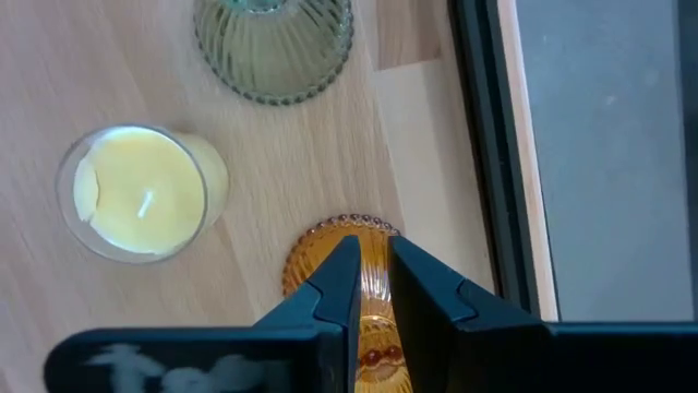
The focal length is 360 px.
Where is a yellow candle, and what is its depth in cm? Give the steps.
Location: (151, 180)
Edge pixels: (139, 252), (159, 133)
Size in the image = √((159 − 139)² + (252 − 133)²) = 121 px
Physical size ≈ 4.6 cm
Distance = focal length × physical size ÷ size in the image = 360 × 4.6 ÷ 121 = 13.7 cm
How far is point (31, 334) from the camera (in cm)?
17.1
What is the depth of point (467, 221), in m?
0.23
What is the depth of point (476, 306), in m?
0.06
